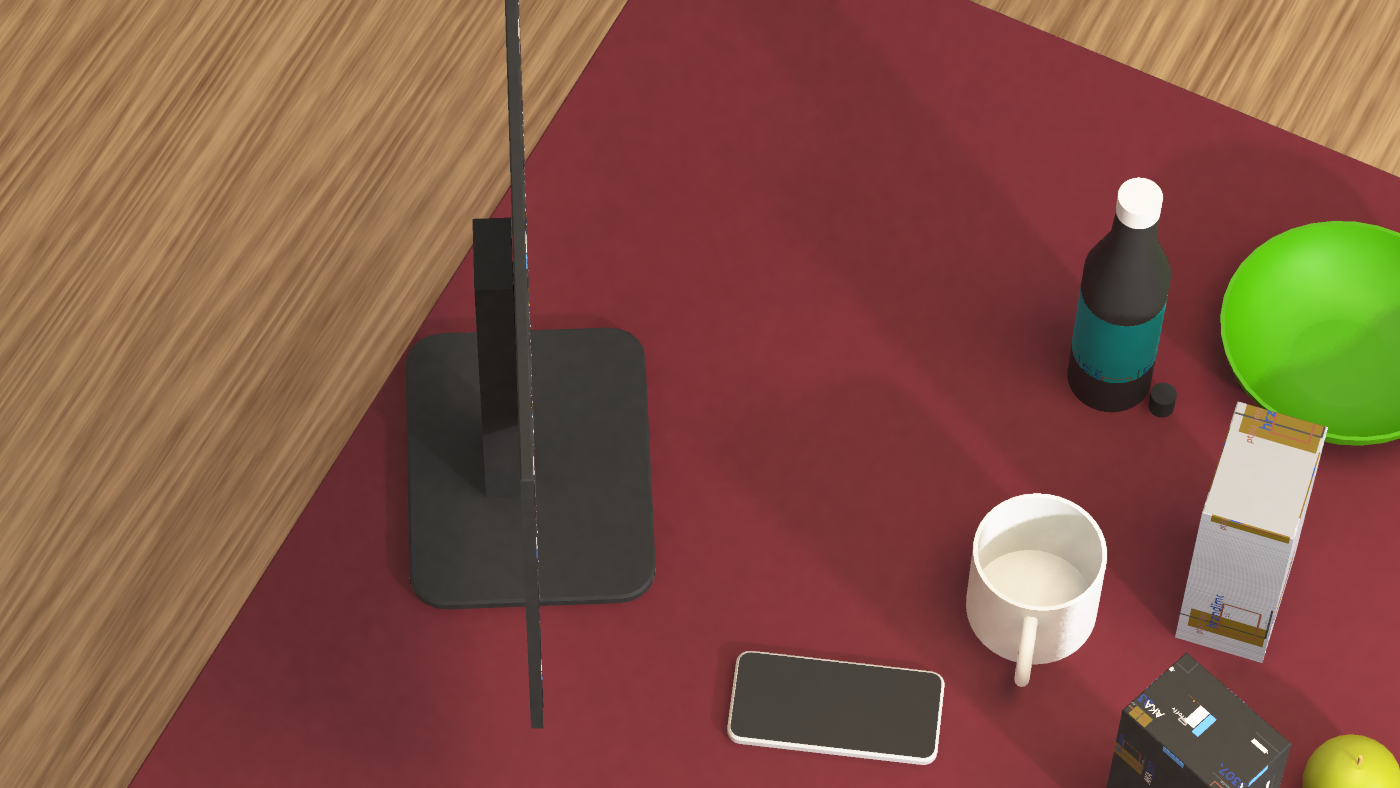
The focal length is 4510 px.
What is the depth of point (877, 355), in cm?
321.6
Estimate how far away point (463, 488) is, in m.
3.144
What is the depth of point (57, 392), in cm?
403.5
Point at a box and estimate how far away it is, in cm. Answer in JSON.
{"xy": [1250, 531], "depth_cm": 295.2}
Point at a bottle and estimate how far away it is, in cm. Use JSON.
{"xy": [1121, 305], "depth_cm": 307.5}
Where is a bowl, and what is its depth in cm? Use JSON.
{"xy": [1321, 328], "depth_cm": 322.8}
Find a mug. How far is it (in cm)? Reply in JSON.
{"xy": [1035, 580], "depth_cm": 311.9}
